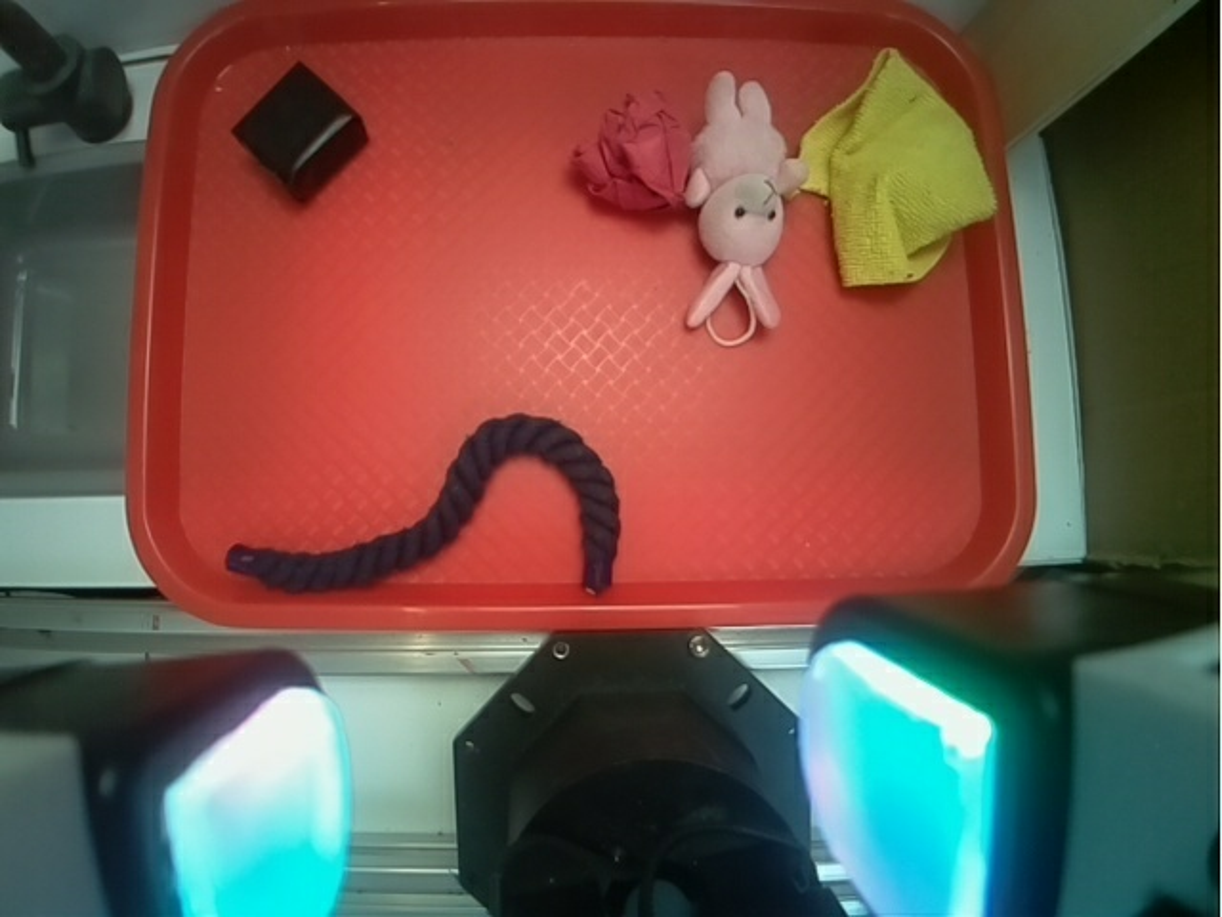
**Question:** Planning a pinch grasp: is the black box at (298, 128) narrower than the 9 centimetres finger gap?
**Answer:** yep

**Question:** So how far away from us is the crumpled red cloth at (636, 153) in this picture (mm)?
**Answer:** about 251 millimetres

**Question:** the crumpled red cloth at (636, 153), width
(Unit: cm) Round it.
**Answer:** about 5 centimetres

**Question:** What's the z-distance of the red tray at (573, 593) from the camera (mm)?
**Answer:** about 266 millimetres

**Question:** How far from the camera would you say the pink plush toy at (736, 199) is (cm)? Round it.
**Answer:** about 26 centimetres

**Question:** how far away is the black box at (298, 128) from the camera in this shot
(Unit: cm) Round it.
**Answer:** about 26 centimetres

